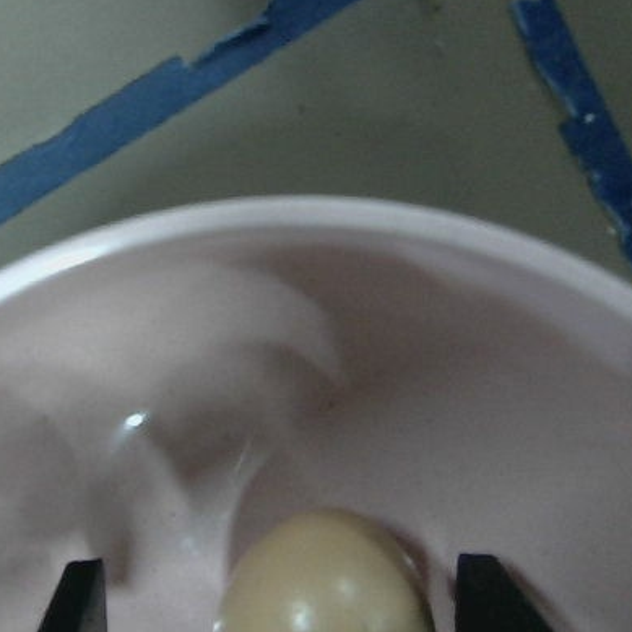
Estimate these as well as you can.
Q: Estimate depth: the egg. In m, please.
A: It's 0.135 metres away.
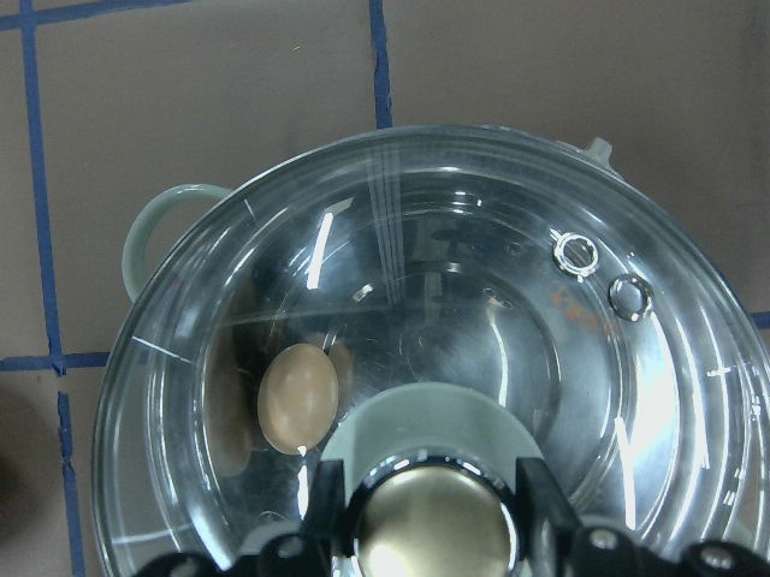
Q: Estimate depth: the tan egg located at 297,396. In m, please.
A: It's 0.280 metres away.
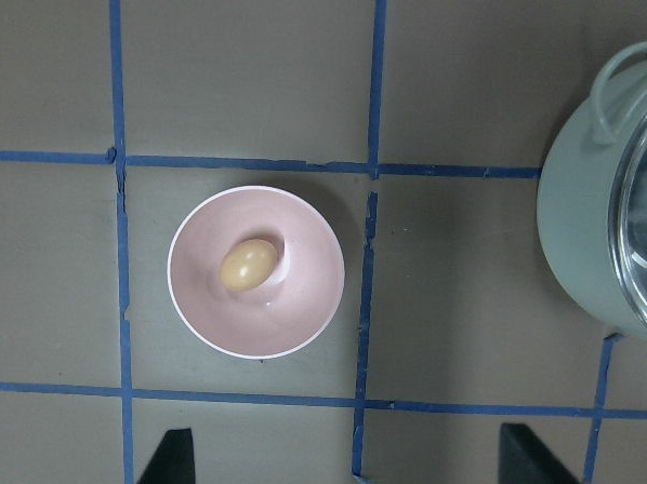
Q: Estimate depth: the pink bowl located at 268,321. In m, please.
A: It's 0.480 metres away.
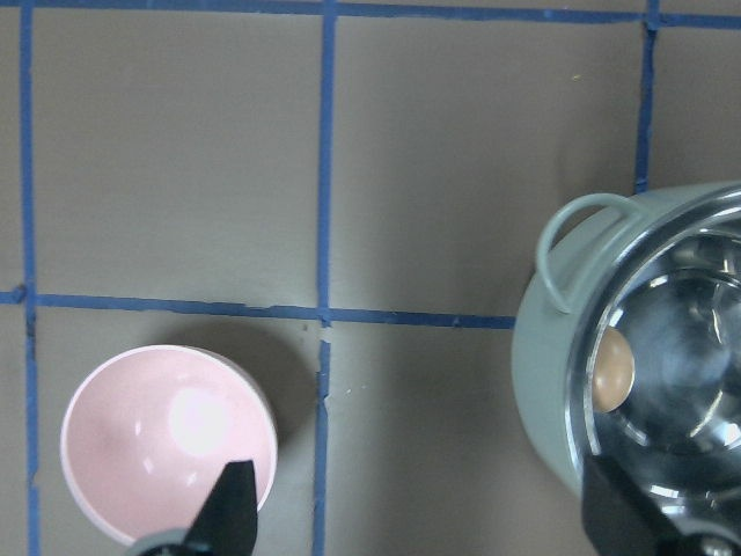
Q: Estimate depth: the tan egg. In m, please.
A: It's 0.383 metres away.
